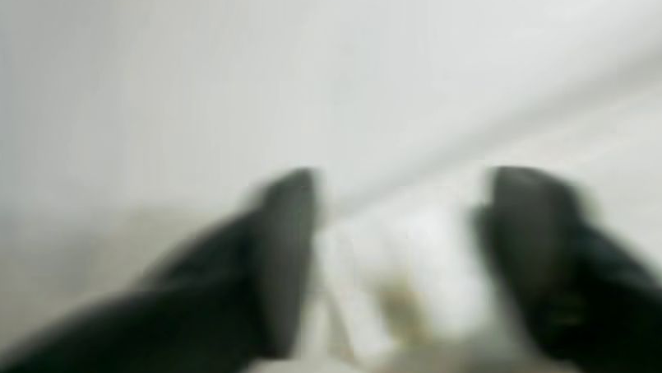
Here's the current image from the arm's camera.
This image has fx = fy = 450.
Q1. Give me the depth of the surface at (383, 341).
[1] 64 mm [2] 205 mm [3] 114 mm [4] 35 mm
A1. [2] 205 mm

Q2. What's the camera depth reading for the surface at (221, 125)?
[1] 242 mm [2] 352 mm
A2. [1] 242 mm

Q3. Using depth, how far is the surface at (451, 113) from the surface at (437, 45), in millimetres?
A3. 29 mm

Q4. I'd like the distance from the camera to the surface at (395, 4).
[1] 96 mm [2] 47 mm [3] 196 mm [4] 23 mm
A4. [3] 196 mm

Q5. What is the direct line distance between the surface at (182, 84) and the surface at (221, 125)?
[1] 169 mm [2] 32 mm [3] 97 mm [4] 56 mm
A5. [2] 32 mm

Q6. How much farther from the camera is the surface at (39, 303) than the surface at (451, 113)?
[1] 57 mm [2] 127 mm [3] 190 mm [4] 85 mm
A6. [2] 127 mm

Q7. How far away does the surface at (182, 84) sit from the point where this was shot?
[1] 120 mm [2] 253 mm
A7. [2] 253 mm

